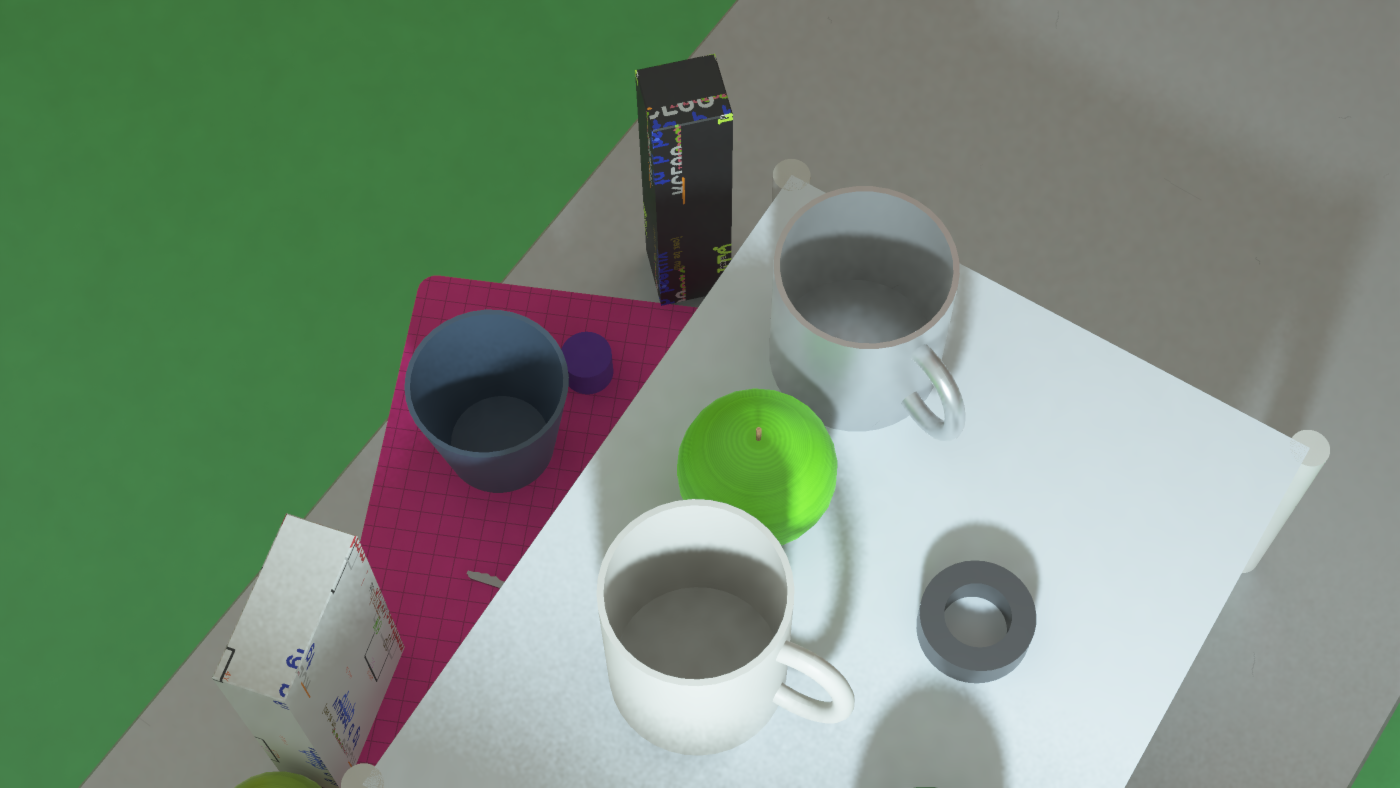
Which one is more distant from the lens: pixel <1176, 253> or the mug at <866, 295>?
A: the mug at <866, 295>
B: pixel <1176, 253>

B

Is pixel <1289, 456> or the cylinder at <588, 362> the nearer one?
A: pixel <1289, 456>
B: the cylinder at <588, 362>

A

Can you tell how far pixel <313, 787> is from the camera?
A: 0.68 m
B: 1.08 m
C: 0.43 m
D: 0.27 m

B

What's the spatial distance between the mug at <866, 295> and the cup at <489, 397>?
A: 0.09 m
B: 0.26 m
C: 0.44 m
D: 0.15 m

B

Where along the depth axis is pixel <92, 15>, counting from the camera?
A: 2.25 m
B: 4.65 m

A

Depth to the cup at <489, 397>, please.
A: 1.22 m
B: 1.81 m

A

